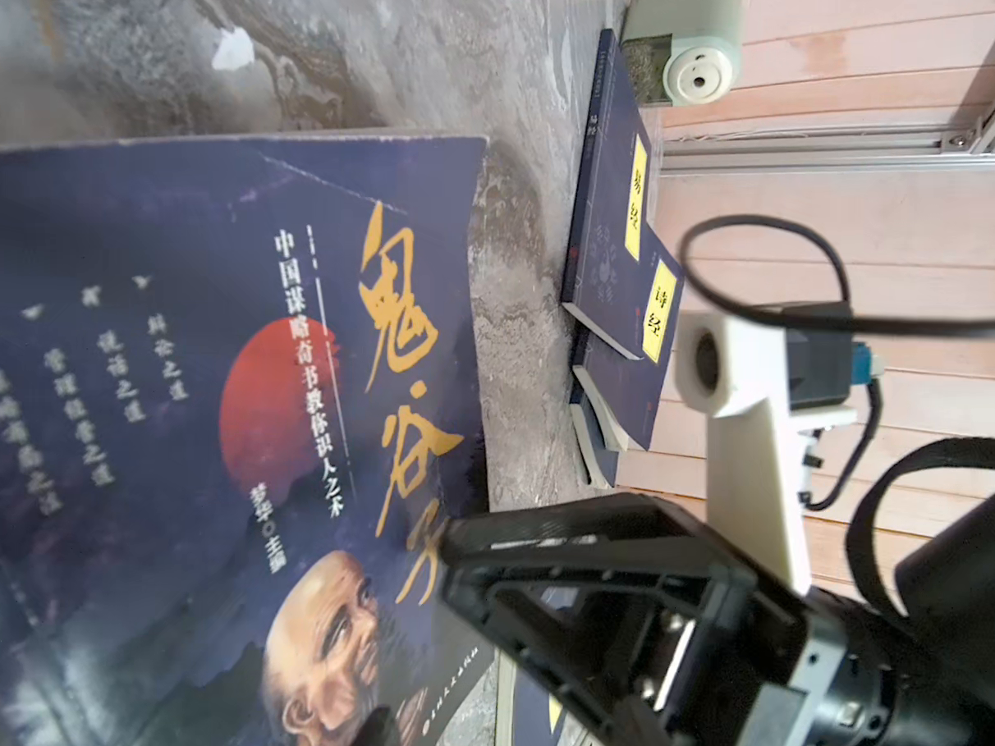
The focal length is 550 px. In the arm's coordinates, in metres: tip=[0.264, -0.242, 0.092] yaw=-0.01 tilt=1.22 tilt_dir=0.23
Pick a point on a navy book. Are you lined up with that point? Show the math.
Navy book: at (618, 382)
Where the gripper would land if lowered vertically: (215, 636)
Gap right in the image ≈ 0.366 m
Gap up in the image ≈ -0.015 m (measured in the arm's xy plane; from this camera angle, the point appears above the landing spot)
Image right, in the arm's axes = (cos(yaw), sin(yaw)) = (cos(-0.01), sin(-0.01)) = (1.000, -0.010)
Image up, in the arm's axes = (-sin(yaw), cos(yaw)) = (0.010, 1.000)
Move = gap right · image right + gap up · image up = 0.366 · (1.000, -0.010) + (-0.015) · (0.010, 1.000) = (0.366, -0.019) m
Target = tip + move = (0.264, -0.242) + (0.366, -0.019) = (0.630, -0.261) m
Distance to move = √(0.366² + (-0.019)²) = 0.366 m
Lined up (within 0.02 m)? 0.366 ≥ 0.02, so no
